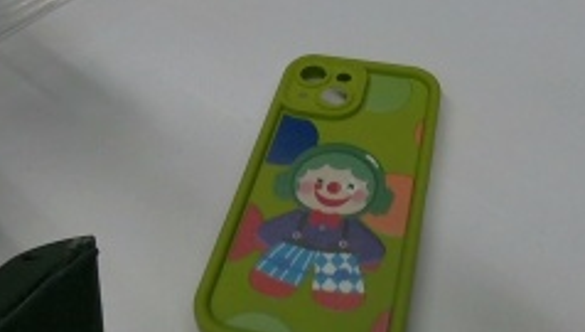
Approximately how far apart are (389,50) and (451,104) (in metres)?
0.050

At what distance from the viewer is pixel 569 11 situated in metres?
0.298

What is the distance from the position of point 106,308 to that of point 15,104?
0.458 feet

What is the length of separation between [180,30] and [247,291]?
180 mm

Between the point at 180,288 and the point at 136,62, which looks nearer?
the point at 180,288

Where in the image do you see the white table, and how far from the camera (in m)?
[578, 104], 0.252 m

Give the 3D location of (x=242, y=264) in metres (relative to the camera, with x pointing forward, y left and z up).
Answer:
(0.201, 0.019, -0.037)

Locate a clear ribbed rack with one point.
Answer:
(25, 1)

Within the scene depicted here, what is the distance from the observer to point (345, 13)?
31.3 cm

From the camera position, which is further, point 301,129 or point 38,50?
point 38,50

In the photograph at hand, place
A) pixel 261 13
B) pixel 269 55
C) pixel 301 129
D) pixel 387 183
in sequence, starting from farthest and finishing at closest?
pixel 261 13
pixel 269 55
pixel 301 129
pixel 387 183

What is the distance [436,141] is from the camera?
0.245 meters

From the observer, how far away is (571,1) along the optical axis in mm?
303

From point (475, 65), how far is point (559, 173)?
0.248 ft

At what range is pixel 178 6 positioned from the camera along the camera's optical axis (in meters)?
0.331

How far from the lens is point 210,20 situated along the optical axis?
319mm

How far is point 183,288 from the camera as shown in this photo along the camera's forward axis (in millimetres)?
208

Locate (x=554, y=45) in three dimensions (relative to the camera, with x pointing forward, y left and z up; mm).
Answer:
(280, -136, 62)

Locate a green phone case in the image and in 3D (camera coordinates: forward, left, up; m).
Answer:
[318, 220], at (0.210, -0.010, -0.022)

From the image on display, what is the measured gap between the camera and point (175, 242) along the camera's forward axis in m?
0.222
